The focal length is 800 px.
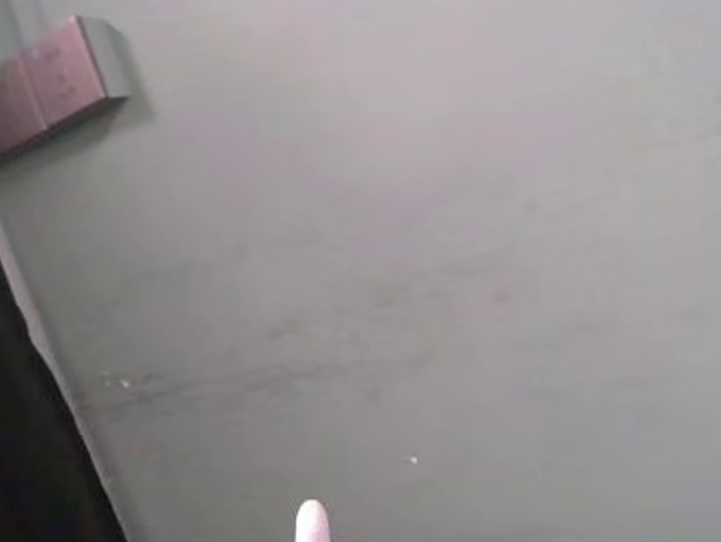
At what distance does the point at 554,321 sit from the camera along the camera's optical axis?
0.71m

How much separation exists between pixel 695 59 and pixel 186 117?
1.494 ft

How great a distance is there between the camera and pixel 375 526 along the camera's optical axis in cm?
82.9

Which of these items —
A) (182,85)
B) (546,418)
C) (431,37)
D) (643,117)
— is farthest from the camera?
(182,85)

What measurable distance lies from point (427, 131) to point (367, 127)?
0.184 ft

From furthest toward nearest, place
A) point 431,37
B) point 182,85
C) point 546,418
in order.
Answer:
point 182,85, point 546,418, point 431,37

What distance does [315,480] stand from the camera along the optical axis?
843 millimetres

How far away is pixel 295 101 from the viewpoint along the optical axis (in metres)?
0.74

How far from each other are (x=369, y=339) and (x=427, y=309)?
6.8cm

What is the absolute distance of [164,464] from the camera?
918 millimetres

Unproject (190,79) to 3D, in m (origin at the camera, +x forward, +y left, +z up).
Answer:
(0.780, 0.170, 0.192)

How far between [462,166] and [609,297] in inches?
6.43

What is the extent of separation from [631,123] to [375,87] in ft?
0.70

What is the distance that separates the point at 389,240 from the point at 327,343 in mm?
127

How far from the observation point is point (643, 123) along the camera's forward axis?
646 mm

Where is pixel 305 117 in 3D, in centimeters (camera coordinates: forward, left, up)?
(74.6, 5.3, 14.4)

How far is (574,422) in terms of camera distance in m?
0.72

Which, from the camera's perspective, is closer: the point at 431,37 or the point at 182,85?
the point at 431,37

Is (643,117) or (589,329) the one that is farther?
(589,329)

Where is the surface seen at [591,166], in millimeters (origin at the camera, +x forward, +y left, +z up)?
(667, -183, 84)

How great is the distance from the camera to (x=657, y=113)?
2.104ft

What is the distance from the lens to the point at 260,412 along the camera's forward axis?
0.85 metres

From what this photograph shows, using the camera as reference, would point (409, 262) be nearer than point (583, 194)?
No
